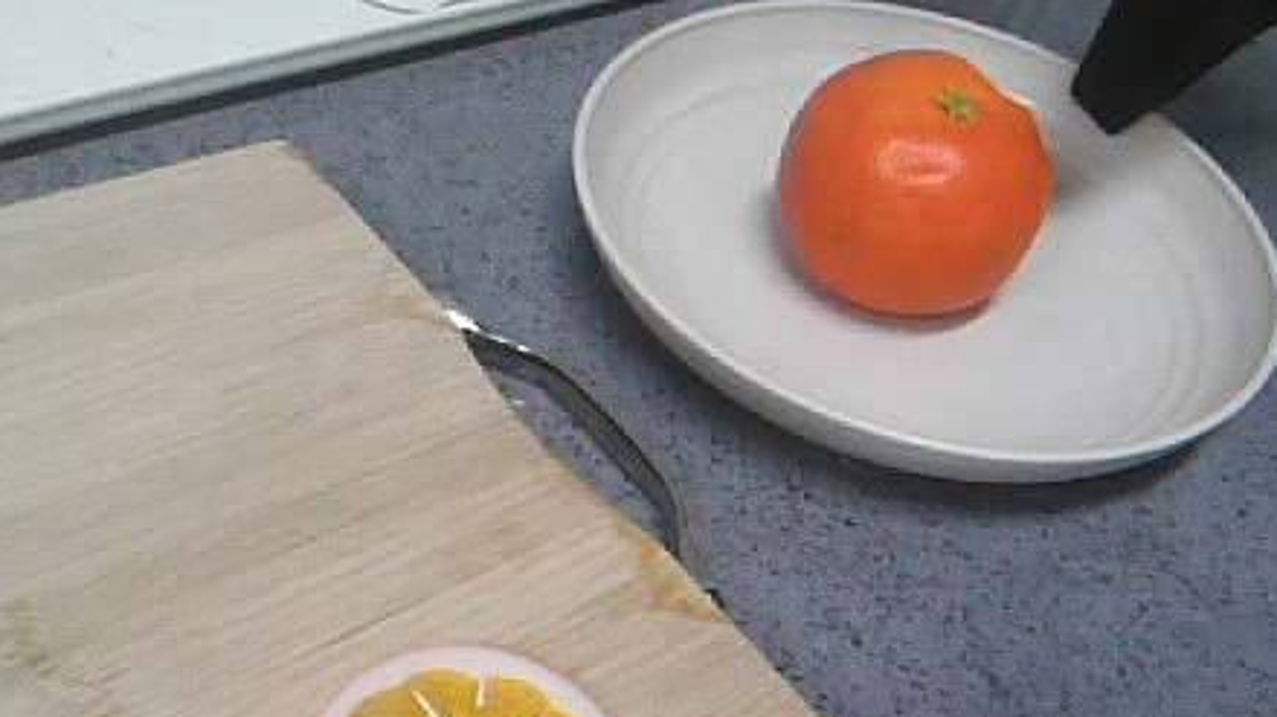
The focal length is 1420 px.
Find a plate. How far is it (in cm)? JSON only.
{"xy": [1136, 329], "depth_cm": 41.0}
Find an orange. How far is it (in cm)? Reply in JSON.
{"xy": [915, 172], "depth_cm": 36.1}
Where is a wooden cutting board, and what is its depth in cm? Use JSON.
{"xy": [129, 460], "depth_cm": 29.6}
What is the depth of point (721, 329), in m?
0.38
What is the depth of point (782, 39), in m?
0.45
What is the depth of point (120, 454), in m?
0.30
